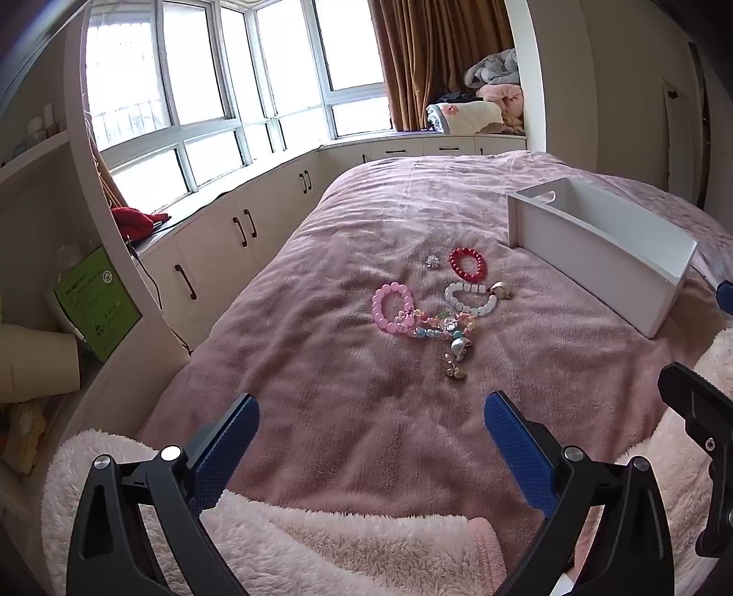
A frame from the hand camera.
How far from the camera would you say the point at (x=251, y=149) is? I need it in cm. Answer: 193cm.
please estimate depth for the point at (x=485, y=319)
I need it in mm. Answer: About 307mm.
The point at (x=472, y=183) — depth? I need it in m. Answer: I'd say 0.65m.
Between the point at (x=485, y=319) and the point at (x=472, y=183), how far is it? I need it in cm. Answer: I'd say 51cm.
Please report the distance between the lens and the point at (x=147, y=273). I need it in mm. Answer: About 574mm from the camera.
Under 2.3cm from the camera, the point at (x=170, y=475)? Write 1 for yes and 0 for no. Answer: 0
